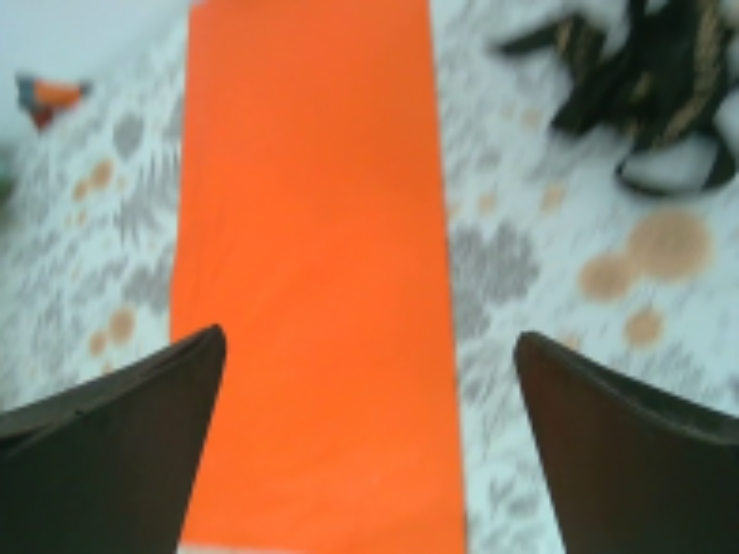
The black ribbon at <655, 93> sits 289 mm from the camera.
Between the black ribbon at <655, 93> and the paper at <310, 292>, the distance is 284 mm.
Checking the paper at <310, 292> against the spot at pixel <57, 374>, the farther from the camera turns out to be the spot at pixel <57, 374>.
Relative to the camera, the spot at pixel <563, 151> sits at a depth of 331 mm.
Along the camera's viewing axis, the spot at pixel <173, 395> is 113 mm out.
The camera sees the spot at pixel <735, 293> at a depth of 274 mm.
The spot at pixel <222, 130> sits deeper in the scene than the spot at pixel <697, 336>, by 205 mm.
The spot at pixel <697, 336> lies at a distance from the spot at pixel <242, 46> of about 479 mm.
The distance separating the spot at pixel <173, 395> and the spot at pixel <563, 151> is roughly 308 mm.
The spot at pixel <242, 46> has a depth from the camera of 493 mm.
